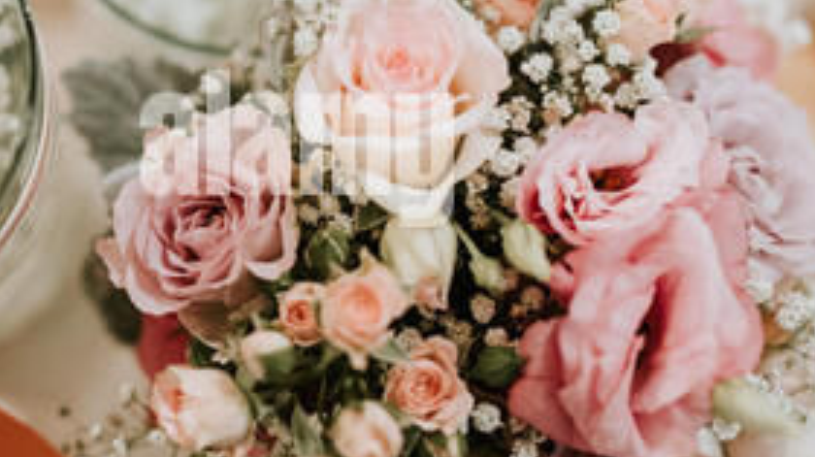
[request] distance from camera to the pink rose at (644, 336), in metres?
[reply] 0.450 metres.
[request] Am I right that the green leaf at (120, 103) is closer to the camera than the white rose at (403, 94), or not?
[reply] No
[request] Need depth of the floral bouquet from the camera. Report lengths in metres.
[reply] Depth: 0.461 metres.
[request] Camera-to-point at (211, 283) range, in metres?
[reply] Looks like 0.465 metres.
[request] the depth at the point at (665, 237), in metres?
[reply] Roughly 0.449 metres.
